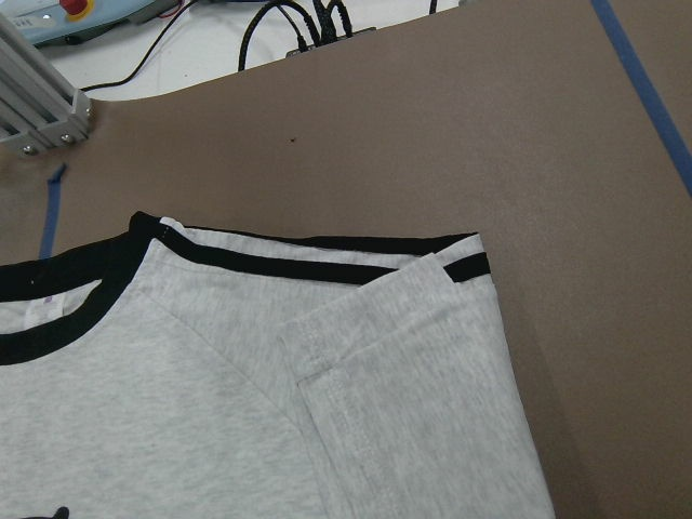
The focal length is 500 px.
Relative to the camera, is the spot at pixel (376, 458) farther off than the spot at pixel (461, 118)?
nope
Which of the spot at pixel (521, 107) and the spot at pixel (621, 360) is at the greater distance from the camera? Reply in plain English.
Ranking the spot at pixel (521, 107) and the spot at pixel (621, 360) by depth, the farther comes out as the spot at pixel (521, 107).
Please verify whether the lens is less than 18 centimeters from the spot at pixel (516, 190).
nope
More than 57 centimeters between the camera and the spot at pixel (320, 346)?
nope
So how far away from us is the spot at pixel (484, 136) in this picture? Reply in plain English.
The distance from the camera to the spot at pixel (484, 136) is 31 centimeters.
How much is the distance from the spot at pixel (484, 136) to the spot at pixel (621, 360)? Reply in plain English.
The spot at pixel (484, 136) and the spot at pixel (621, 360) are 15 centimeters apart.
